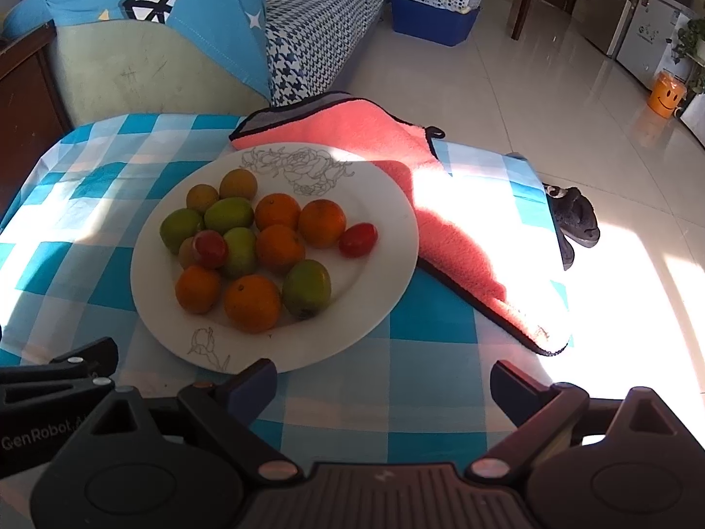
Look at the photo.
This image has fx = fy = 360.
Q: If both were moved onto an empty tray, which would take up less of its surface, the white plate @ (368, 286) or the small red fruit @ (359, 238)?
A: the small red fruit
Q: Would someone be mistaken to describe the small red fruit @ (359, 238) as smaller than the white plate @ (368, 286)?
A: no
